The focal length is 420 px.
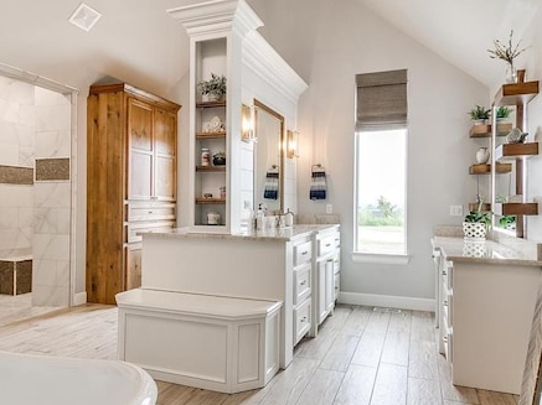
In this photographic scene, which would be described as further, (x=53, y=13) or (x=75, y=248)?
(x=75, y=248)

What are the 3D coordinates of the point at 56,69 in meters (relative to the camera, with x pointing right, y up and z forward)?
(-2.22, 1.37, 4.10)

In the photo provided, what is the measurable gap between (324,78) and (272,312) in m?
3.30

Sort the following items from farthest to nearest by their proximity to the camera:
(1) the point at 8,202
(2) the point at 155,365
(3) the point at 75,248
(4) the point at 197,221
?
(1) the point at 8,202, (3) the point at 75,248, (4) the point at 197,221, (2) the point at 155,365

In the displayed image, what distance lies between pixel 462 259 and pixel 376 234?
7.26 ft

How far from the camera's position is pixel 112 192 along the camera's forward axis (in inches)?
178

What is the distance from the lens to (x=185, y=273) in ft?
9.77

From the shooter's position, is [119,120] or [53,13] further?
[119,120]

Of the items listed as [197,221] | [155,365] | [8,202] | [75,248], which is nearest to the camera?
[155,365]

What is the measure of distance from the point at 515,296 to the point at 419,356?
0.91 meters

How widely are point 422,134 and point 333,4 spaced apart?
1.87 meters

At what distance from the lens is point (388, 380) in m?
2.81

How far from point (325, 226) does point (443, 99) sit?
185 centimetres

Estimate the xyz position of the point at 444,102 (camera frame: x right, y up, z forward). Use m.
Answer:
(1.84, 1.08, 4.72)

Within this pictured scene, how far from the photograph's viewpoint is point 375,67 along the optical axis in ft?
16.2

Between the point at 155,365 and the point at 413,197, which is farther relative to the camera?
the point at 413,197

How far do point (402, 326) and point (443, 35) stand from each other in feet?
9.08

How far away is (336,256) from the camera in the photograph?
4.65 m

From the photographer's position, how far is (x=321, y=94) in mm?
5101

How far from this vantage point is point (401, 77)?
4.85 metres

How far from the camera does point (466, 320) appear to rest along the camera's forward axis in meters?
2.79

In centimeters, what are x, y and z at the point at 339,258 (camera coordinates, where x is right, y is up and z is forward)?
(76, -64, 487)

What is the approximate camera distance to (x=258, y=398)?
247 centimetres
